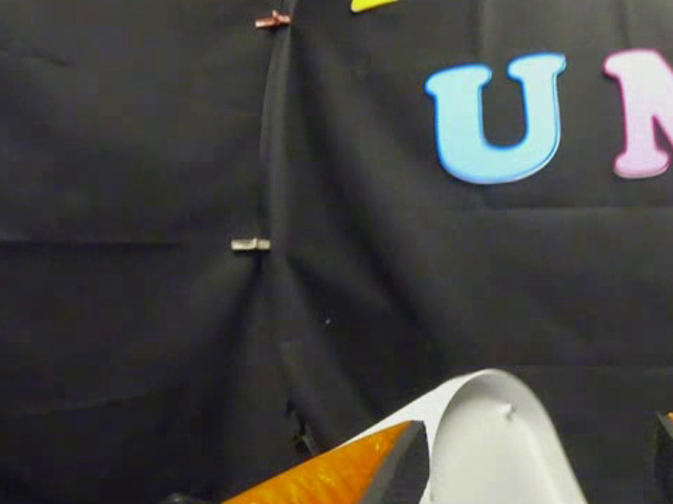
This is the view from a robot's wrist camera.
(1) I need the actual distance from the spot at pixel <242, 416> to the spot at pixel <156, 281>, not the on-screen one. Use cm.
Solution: 45.1 centimeters
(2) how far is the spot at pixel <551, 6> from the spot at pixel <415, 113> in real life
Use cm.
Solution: 46.0 centimeters
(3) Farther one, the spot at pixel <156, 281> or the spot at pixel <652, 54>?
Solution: the spot at pixel <156, 281>
